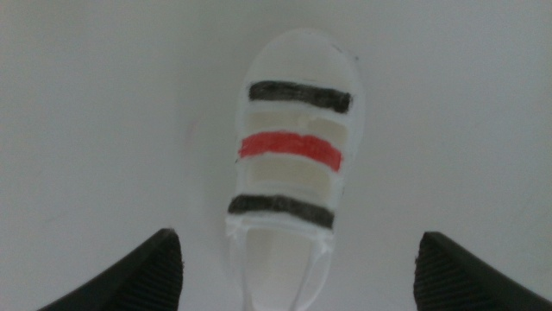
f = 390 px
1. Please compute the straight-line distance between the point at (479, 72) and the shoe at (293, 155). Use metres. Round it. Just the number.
0.09
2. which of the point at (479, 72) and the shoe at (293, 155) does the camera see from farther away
point at (479, 72)
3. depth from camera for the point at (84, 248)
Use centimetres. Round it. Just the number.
21
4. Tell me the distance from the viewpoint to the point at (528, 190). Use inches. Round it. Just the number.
7
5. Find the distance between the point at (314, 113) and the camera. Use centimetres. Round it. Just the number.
15
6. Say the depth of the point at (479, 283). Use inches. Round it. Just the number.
3
